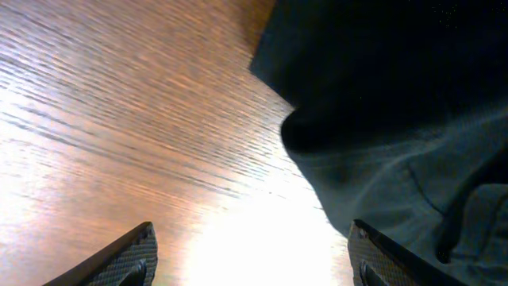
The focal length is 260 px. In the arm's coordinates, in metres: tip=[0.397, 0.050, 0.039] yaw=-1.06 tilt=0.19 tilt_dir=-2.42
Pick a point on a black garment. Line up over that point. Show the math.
Black garment: at (386, 71)
Going straight down, the gripper lands at: (249, 152)
Gap right in the image ≈ 0.049 m
Gap up in the image ≈ 0.049 m
Image right, in the arm's axes = (cos(yaw), sin(yaw)) = (cos(-1.06), sin(-1.06)) = (0.489, -0.872)
Image up, in the arm's axes = (-sin(yaw), cos(yaw)) = (0.872, 0.489)
Move = gap right × image right + gap up × image up = 0.049 × (0.489, -0.872) + 0.049 × (0.872, 0.489) = (0.067, -0.019) m
Goal = tip + move = (0.397, 0.050) + (0.067, -0.019) = (0.464, 0.031) m
Distance to move = √(0.067² + (-0.019)²) = 0.070 m
Lined up to begin with (within 0.02 m)? 0.070 ≥ 0.02, so no
